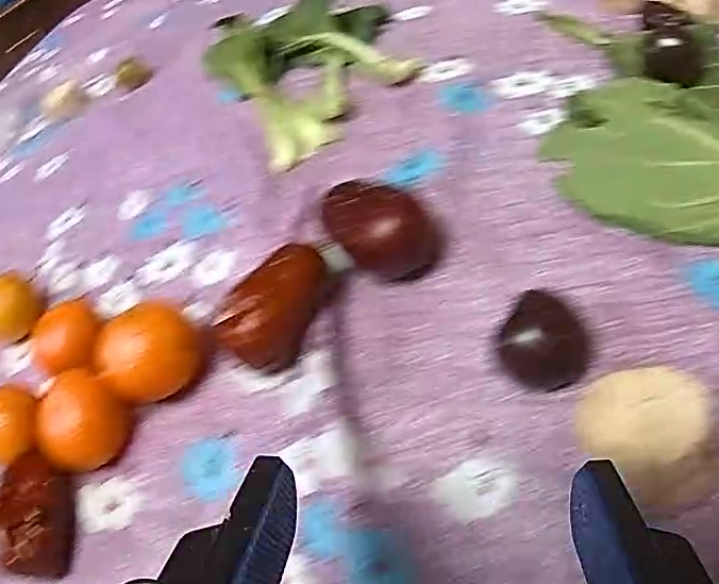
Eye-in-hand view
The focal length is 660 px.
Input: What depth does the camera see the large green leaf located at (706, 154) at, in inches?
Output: approximately 7.9 inches
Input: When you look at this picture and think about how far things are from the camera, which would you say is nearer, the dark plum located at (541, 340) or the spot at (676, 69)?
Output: the dark plum located at (541, 340)
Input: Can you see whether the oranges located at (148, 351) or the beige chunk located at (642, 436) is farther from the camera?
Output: the oranges
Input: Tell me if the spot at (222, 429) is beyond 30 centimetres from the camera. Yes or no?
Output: no
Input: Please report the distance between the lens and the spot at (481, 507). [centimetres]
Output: approximately 16.0 centimetres
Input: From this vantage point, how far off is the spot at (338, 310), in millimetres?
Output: approximately 225 millimetres
